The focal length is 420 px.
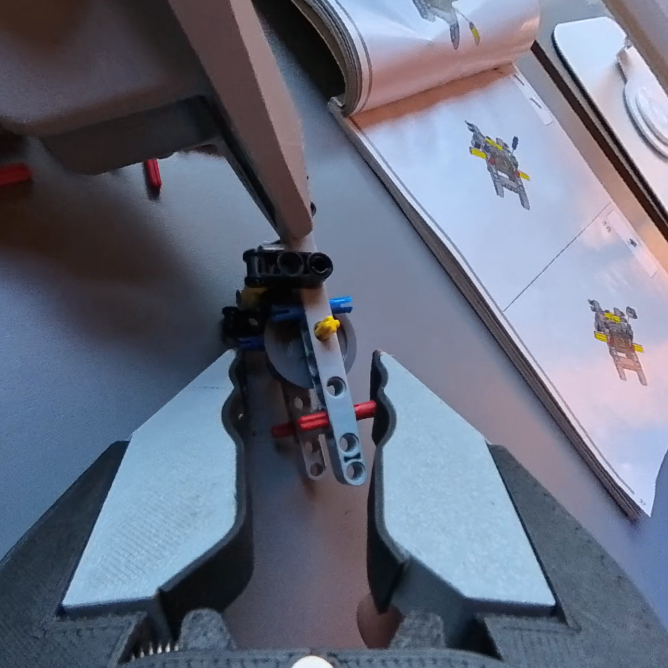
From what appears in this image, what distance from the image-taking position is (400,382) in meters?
0.116

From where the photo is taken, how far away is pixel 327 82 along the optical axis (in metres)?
0.243

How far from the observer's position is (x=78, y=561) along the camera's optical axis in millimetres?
60

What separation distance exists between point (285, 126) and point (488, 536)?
99mm

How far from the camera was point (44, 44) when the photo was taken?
9.2cm

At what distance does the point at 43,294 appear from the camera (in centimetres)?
13.2

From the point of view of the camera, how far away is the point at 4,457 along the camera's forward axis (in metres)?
0.109

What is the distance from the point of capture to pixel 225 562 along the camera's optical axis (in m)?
0.064

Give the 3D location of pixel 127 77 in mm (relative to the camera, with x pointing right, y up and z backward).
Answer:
(-44, 53, -96)

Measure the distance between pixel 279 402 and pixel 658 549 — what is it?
9.10 inches

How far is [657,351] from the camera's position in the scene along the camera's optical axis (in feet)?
0.969

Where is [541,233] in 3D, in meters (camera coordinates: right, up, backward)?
(0.126, 0.058, -0.280)

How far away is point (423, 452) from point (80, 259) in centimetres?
12.8

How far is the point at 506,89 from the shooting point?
0.326 metres

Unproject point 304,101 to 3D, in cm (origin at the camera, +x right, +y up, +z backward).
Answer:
(-1.6, 11.2, -22.8)
